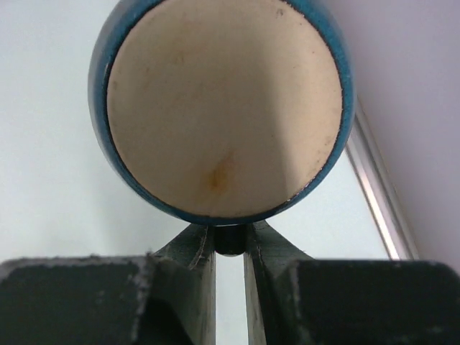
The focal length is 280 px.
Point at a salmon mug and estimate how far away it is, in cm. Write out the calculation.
Pixel: (223, 98)
Endpoints: (90, 112), (353, 112)
Size in the image = 353 - 90 = 263 px
Real size ≈ 7.8 cm
Distance from the camera = focal length · real size / size in the image = 280 · 7.8 / 263 = 8.3 cm
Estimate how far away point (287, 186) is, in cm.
9.2
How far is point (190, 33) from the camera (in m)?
0.072
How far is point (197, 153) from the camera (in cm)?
8.6
